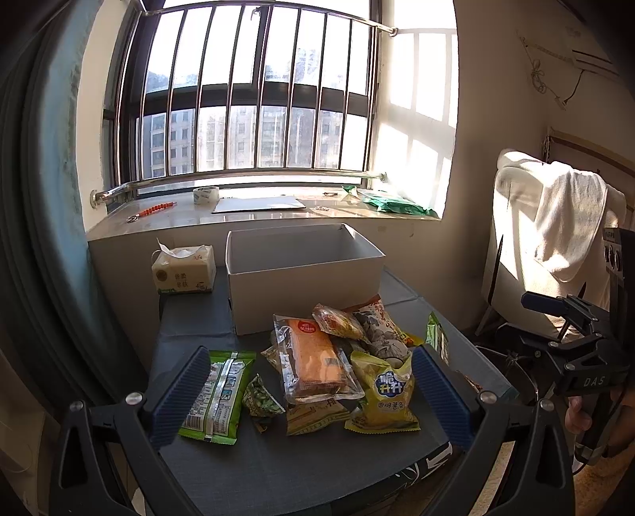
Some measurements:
Prompt: Can you see whether the white box at pixel (301, 286) or pixel (377, 217) is farther from the camera? Answer in a sentence.
Response: Pixel (377, 217) is further away.

Prompt: distance camera pixel (406, 323)
No need to be exact. Tell me briefly.
Response: Estimated at 459 mm.

Prompt: How far does the snack-strewn table at pixel (277, 468) sit from the white box at pixel (301, 286)? No need to be exact. Tell me briefly.
Response: approx 274 mm

Prompt: Which is closer to where the photo was taken from, pixel (162, 391) or the snack-strewn table at pixel (277, 468)? Answer in a sentence.
Response: I'd say pixel (162, 391).

Prompt: Tell me the distance between the camera and pixel (246, 201). No need to be exact. Tell me briefly.
Response: Approximately 778 mm.

Prompt: Distance to pixel (311, 100) exceeds distance to pixel (126, 377) by how much? No need to be exact. Tell me briefly.
Response: Close to 303 mm.

Prompt: how far away is pixel (287, 129) from the camera in this shot
No need to be exact. Tell me briefly.
Response: Roughly 887 mm from the viewpoint.

